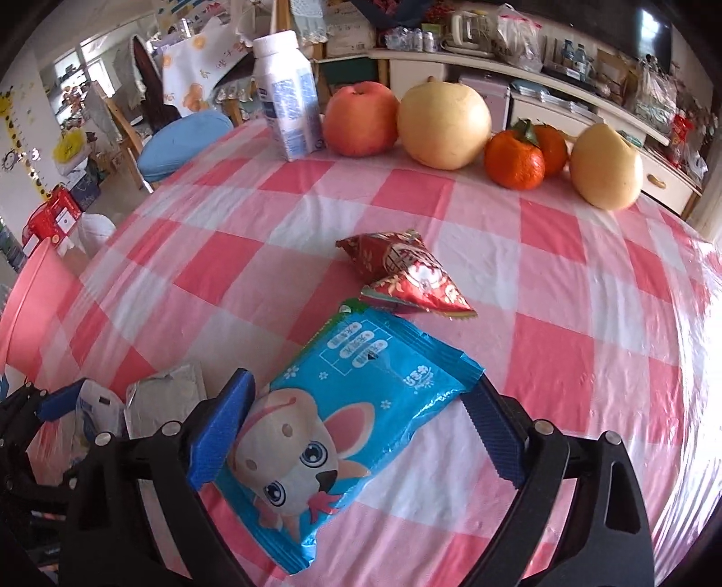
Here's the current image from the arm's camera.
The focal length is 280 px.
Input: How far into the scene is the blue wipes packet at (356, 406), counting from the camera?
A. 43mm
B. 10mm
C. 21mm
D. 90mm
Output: D
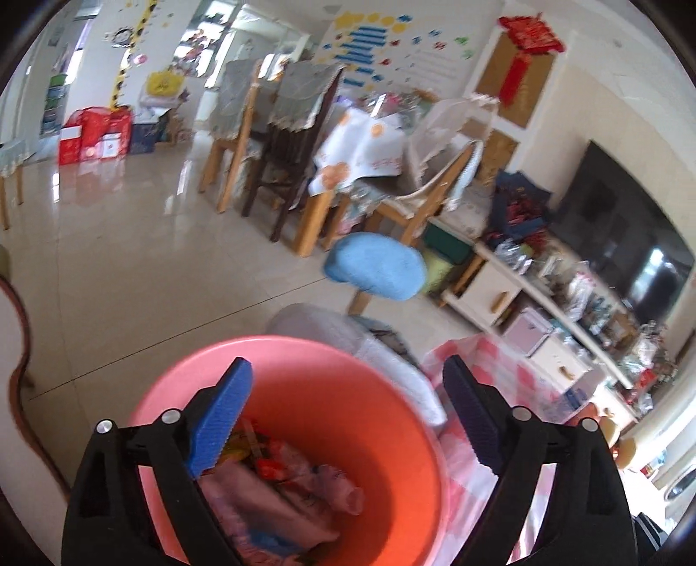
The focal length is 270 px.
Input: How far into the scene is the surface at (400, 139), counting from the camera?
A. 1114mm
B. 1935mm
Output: A
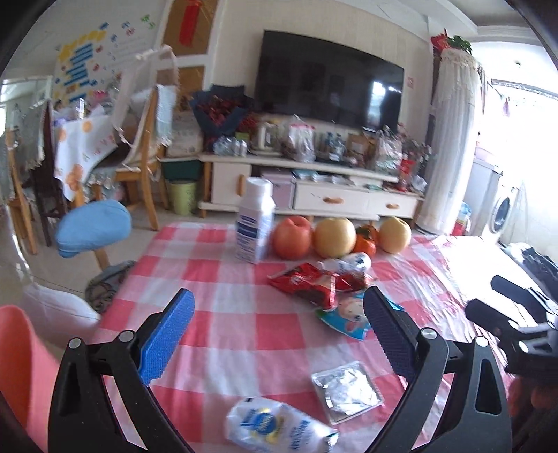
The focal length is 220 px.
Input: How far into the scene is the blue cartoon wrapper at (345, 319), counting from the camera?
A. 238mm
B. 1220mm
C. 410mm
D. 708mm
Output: A
